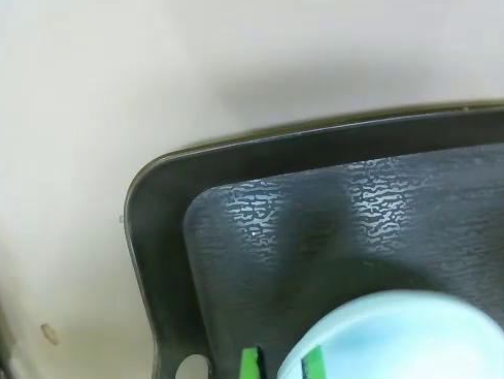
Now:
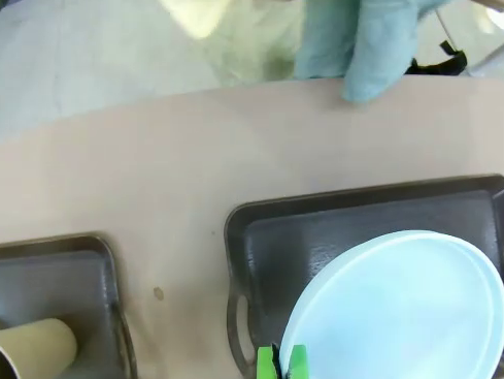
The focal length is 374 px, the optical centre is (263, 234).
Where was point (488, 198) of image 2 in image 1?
out of view
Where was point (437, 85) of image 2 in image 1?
out of view
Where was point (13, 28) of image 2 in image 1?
out of view
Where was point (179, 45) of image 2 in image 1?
out of view
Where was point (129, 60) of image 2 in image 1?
out of view
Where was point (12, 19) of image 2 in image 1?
out of view
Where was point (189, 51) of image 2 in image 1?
out of view
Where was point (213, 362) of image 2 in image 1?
out of view
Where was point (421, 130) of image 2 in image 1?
out of view
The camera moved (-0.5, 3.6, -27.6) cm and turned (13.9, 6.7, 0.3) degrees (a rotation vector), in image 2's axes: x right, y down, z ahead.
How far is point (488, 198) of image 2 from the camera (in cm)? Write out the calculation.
Match in image 1: out of view, so can't triangulate
Estimated depth ~ 45.8 cm
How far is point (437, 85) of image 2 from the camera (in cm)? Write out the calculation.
Match in image 1: out of view, so can't triangulate
Estimated depth ~ 48.6 cm
